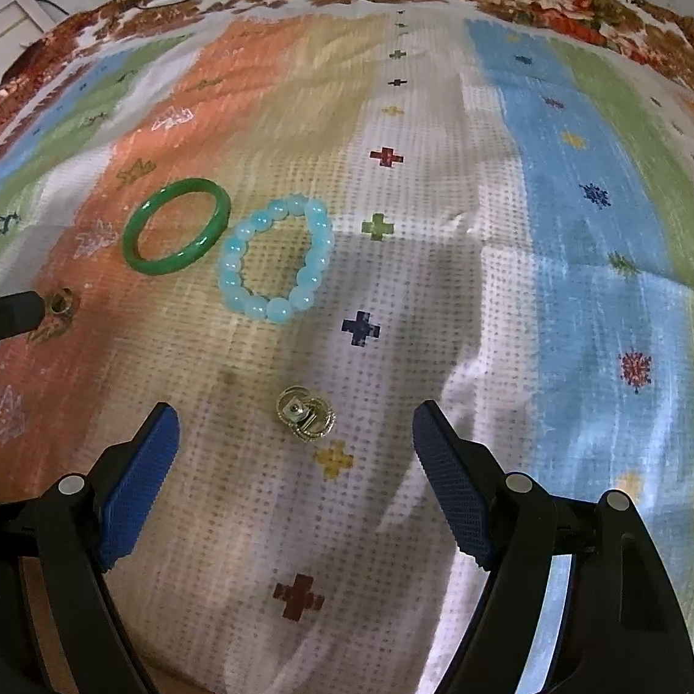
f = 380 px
The width across the small gold ornament works out to 25 mm.
The estimated depth of the small gold ornament from the camera is 150 mm.
